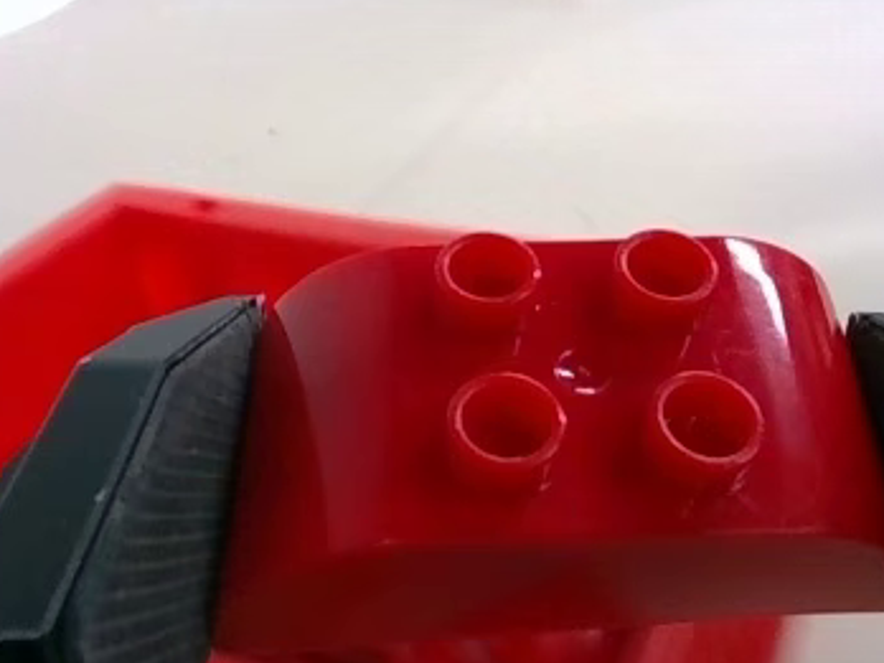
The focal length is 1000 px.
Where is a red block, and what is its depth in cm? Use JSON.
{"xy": [595, 433], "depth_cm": 8.2}
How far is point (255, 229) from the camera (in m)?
0.234
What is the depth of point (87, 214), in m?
0.253
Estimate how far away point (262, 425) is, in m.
0.090
